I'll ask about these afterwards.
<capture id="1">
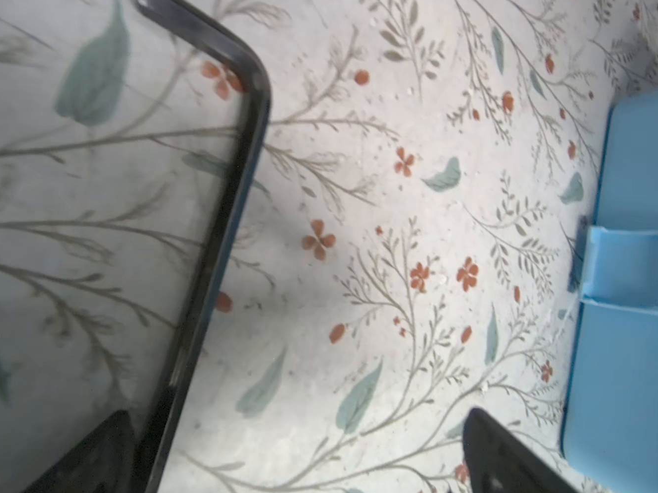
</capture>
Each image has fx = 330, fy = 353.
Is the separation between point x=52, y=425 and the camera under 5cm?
no
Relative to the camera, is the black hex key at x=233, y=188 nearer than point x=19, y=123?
no
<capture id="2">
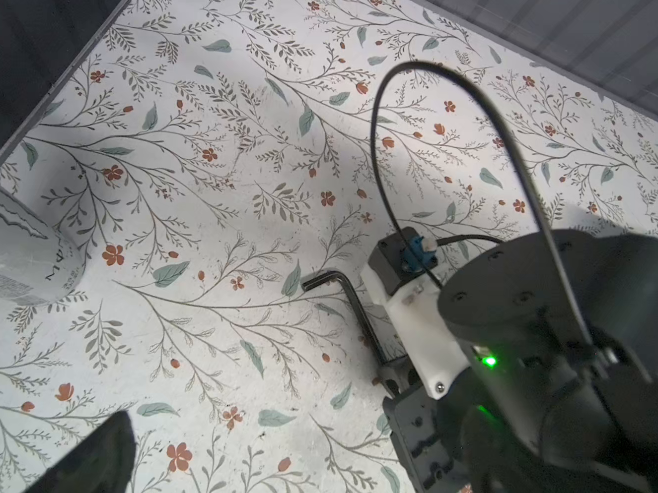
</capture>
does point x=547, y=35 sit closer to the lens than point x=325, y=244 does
no
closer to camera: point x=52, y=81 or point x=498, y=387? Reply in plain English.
That would be point x=498, y=387.
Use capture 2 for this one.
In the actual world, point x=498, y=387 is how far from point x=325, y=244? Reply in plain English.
Straight line: 22.2cm.
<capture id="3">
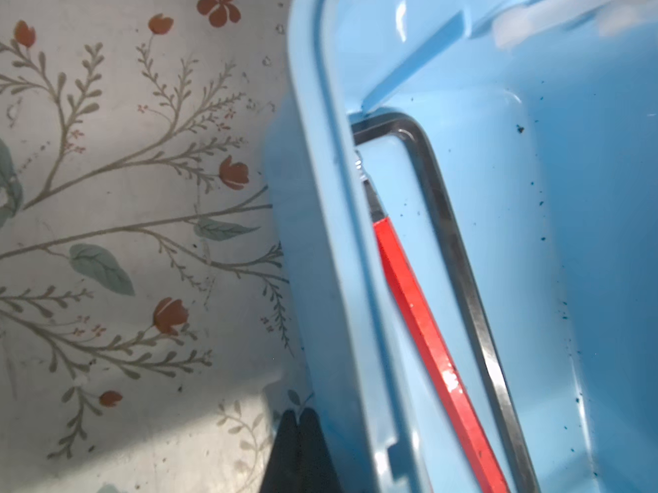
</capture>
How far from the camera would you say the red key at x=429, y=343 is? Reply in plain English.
It's about 14.5cm away.
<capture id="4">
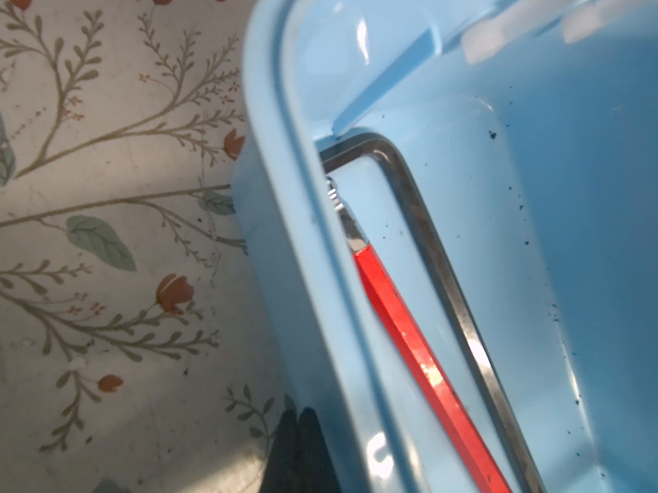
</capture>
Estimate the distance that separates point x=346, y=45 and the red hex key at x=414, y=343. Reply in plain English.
Approximately 9.6cm.
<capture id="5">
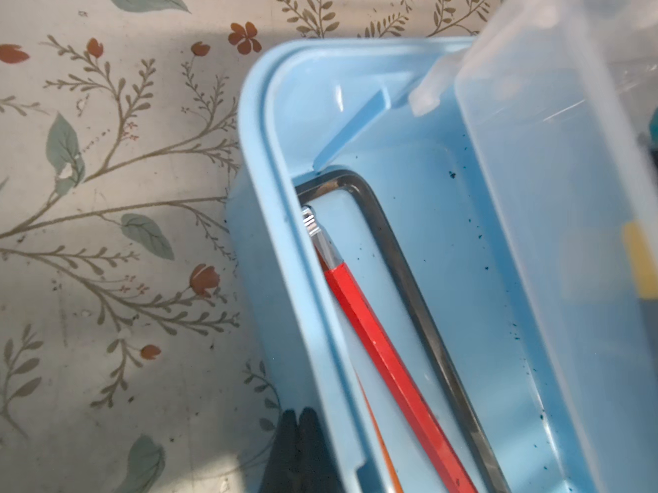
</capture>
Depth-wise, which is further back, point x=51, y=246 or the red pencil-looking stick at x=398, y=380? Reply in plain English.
The red pencil-looking stick at x=398, y=380 is the more distant one.
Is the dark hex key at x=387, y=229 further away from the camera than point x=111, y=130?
yes
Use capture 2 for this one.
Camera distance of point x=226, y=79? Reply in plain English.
The camera is 36.1cm from point x=226, y=79.
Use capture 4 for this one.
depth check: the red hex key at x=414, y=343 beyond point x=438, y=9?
yes
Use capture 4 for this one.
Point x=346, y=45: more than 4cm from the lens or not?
yes
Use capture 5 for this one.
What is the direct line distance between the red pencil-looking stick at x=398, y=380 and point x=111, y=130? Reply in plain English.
Around 14.9cm.
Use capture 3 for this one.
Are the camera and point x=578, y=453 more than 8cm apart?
yes
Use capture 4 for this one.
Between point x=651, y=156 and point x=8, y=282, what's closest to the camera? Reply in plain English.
Point x=8, y=282, by the look of it.
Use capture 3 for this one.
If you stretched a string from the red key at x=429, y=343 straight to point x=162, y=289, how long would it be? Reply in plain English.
That's roughly 10.7cm.
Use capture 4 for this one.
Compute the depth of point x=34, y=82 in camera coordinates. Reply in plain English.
Looks like 9.3cm.
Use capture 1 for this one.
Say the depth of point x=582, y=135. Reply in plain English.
About 24.7cm.
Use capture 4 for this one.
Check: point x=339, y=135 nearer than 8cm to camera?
no
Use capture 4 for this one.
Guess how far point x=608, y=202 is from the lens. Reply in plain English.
Approximately 14.3cm.
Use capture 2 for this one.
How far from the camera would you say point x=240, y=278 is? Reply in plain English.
Depth: 30.3cm.
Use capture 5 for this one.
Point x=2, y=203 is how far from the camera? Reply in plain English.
Its depth is about 10.3cm.
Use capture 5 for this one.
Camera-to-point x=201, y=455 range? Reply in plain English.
Maybe 11.9cm.
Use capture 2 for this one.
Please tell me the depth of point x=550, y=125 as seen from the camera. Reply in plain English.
Estimated at 47.8cm.
